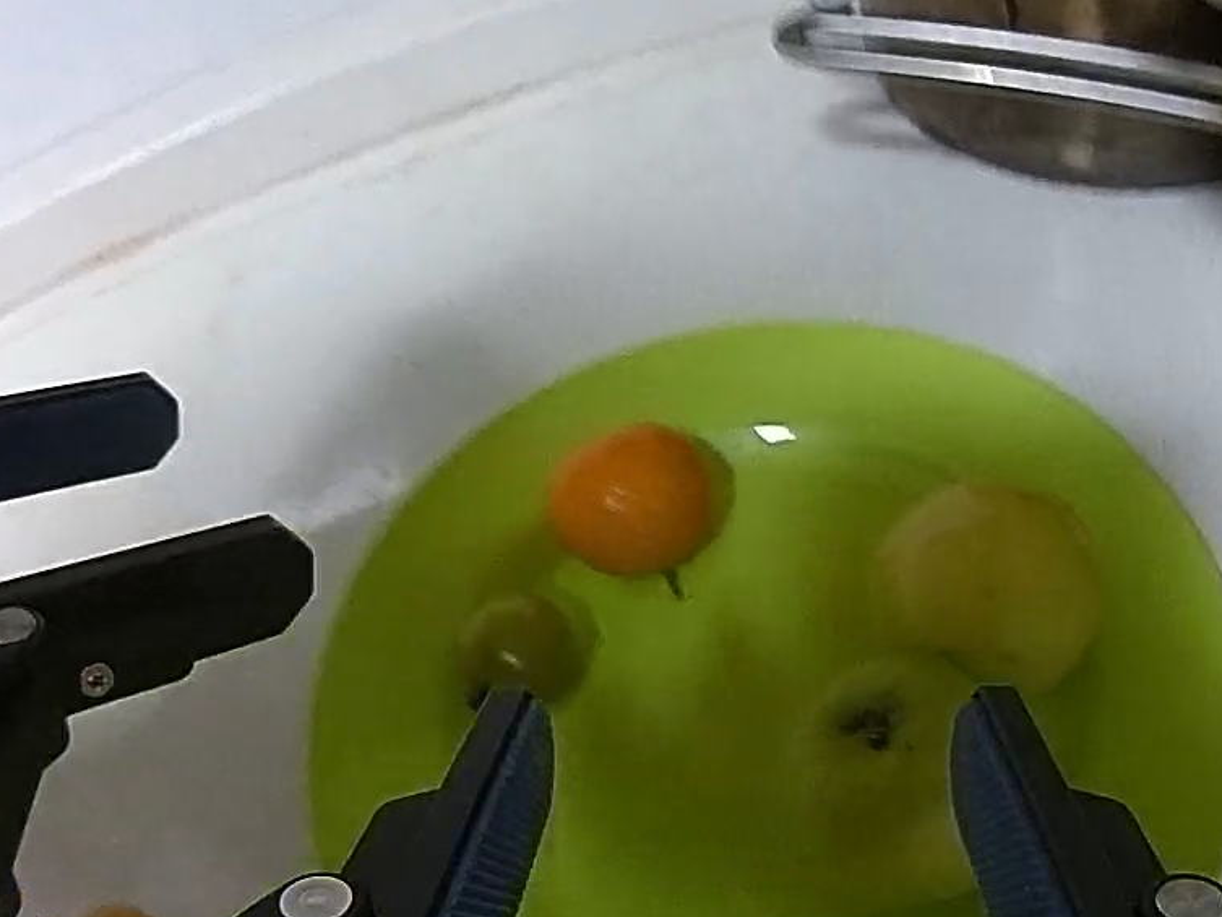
(1) To switch this shot from landscape to portrait, suppose you rotate it a quarter turn to the right, clockwise. Would the small fruit near column 633, row 505 then sit above or below the yellow-green fruit near column 984, row 580? Return JSON.
Solution: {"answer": "above"}
(2) To put a marker next to the yellow-green fruit near column 984, row 580 on the side nearest the small fruit near column 633, row 505, should it go on the left or right of the yellow-green fruit near column 984, row 580 in the photo? Return JSON.
Solution: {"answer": "left"}
